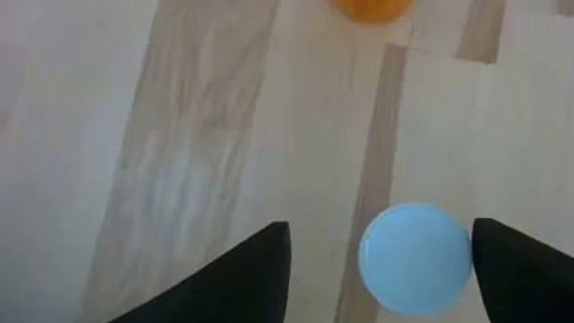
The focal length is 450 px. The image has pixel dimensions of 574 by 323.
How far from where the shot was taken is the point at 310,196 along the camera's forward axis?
0.541 feet

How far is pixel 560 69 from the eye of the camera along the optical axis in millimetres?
166

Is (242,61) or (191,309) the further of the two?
(242,61)

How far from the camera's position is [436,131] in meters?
0.17

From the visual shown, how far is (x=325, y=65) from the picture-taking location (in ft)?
0.56

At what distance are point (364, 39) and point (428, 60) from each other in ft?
0.09

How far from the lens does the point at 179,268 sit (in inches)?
6.56

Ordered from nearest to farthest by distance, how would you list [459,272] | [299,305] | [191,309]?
[191,309] → [459,272] → [299,305]

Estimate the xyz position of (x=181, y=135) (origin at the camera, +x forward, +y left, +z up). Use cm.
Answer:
(17.2, 3.9, 1.0)

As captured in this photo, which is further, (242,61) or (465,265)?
(242,61)

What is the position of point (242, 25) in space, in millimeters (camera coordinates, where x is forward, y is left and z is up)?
(176, 17, 53)

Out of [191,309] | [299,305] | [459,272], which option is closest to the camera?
[191,309]

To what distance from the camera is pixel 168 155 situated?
0.17 m

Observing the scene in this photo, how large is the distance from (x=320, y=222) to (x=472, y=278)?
0.197 feet

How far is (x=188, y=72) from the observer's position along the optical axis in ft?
0.57

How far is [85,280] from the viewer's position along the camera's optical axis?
0.546 ft

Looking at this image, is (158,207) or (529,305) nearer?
(529,305)

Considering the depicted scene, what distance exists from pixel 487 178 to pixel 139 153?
131 mm

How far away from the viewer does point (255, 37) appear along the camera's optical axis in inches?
6.87

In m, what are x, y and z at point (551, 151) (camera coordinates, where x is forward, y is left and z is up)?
(0.162, -0.102, 0.004)

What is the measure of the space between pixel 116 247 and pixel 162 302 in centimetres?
11.0

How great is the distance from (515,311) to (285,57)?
0.12m

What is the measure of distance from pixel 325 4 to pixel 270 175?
71mm
